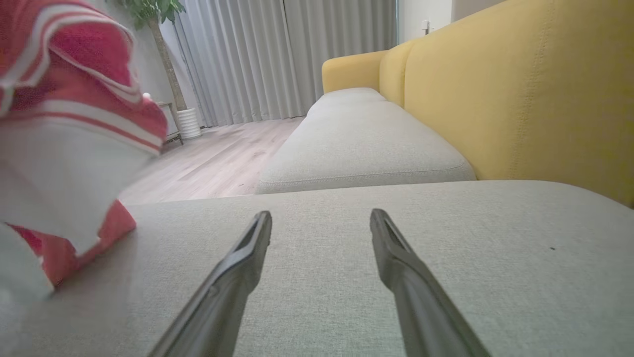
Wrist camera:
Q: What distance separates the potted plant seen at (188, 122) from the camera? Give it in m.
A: 3.182 m, roughly.
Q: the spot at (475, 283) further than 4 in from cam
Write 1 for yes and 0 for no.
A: 1
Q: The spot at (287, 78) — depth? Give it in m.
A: About 3.545 m from the camera.
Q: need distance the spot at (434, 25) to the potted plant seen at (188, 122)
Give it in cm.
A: Around 294.8 cm, point to point.
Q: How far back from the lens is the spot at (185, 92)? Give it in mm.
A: The depth is 3525 mm.
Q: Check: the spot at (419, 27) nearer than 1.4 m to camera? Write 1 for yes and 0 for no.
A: 0
